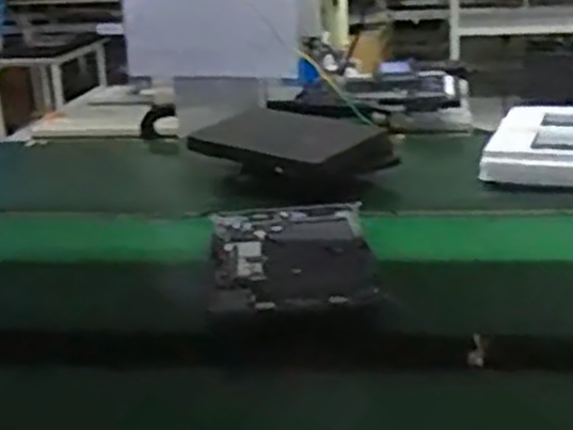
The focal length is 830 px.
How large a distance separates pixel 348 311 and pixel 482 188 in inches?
16.08

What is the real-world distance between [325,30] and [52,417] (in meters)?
0.851

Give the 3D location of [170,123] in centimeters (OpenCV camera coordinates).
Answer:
(-20.4, -16.3, 145.8)

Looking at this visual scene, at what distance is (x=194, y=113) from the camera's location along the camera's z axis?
145.4 cm

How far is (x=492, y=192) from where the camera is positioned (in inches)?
42.21

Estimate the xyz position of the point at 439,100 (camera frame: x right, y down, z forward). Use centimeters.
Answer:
(25.9, -19.4, 137.5)

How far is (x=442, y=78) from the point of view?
4.810 feet

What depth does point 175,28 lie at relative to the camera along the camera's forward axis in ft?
4.453

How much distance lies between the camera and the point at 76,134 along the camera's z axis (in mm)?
1549

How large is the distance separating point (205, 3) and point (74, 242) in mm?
514

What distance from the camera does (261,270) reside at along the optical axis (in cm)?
83.5

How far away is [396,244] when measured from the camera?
896mm

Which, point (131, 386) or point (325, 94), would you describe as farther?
point (325, 94)

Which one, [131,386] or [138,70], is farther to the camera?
[138,70]

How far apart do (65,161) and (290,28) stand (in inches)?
17.49

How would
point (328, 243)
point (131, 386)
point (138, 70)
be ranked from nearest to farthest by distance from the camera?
point (131, 386) → point (328, 243) → point (138, 70)

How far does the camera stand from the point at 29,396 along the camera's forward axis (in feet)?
2.386

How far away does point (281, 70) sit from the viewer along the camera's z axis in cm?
141.7

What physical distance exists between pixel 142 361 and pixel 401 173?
0.486 metres

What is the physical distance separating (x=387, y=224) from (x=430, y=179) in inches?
6.54

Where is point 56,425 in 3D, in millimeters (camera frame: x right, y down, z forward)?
(-190, 173, 712)

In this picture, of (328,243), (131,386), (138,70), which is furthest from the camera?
(138,70)

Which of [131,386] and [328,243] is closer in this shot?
[131,386]
